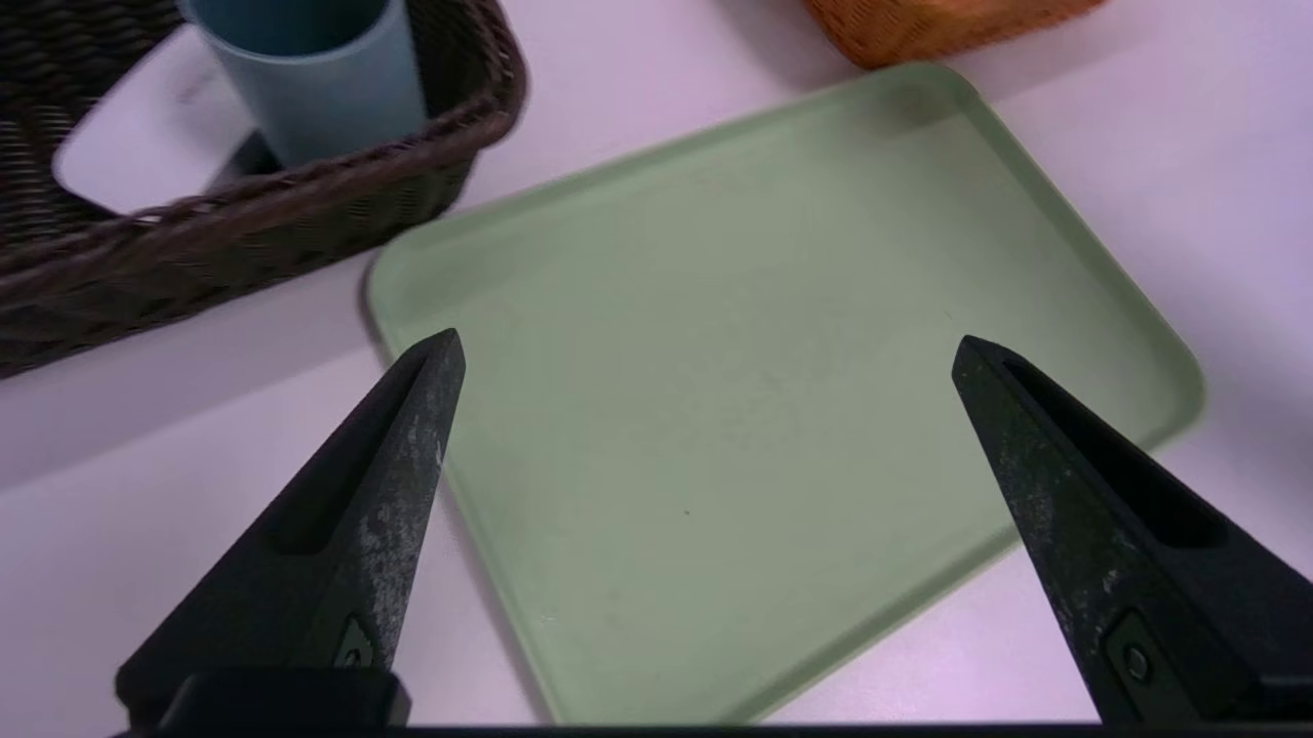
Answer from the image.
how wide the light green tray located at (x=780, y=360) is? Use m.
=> 0.275m
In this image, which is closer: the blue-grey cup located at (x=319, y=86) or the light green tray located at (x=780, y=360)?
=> the blue-grey cup
